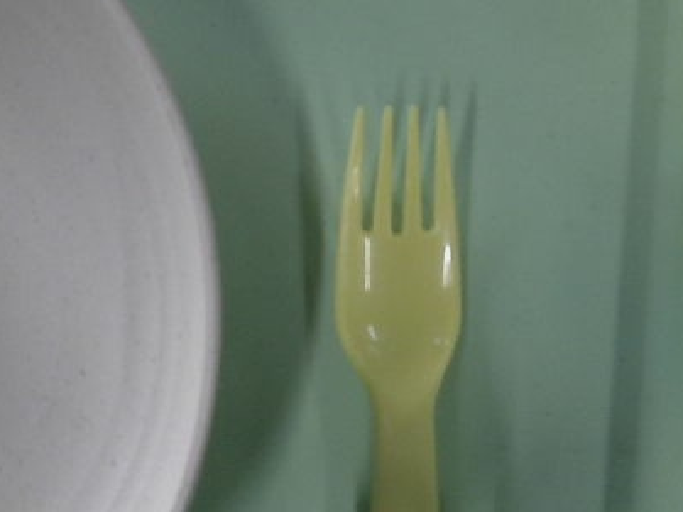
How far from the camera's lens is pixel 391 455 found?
0.16m

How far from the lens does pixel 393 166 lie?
168 millimetres

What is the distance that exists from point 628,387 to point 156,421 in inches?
3.83

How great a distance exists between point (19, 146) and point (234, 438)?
7.8 centimetres

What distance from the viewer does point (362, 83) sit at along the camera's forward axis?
0.17 m

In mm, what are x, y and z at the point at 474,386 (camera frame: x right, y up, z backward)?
(28, -28, -164)

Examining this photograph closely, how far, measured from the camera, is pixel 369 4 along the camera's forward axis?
0.559ft

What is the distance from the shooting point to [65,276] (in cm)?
17.0

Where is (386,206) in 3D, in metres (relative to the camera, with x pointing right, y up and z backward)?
(0.009, 0.010, -0.167)

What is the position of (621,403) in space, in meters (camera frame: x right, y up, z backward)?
(0.058, -0.030, -0.160)

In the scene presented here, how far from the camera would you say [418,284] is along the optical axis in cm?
16.4

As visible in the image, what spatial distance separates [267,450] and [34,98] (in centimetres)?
9.0

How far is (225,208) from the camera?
0.17m

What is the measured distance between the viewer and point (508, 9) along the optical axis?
16.7 cm

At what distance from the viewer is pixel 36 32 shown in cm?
16.6

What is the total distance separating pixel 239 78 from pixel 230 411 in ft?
0.24

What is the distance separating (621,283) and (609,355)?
0.01m

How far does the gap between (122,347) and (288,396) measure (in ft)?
0.12
